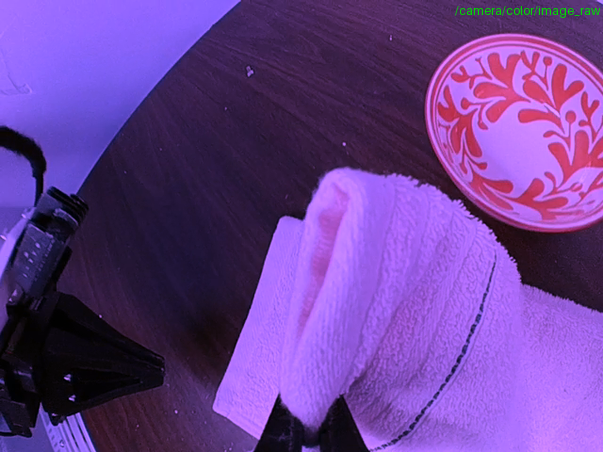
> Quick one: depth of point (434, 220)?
11.4 centimetres
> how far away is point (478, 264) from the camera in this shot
10.9 centimetres
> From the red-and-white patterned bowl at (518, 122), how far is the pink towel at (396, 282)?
15.1 centimetres
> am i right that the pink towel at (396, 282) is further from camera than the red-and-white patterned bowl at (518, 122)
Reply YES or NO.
NO
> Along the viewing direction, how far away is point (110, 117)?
38.6 centimetres
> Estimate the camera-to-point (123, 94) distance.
38.1 centimetres
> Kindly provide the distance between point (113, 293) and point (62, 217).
20.2 centimetres
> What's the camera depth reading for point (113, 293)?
28.2 centimetres
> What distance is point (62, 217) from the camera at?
11.5 centimetres
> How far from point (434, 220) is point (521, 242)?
9.1 centimetres
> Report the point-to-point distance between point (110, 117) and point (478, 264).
47.7 centimetres
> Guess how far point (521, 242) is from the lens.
15.9 centimetres
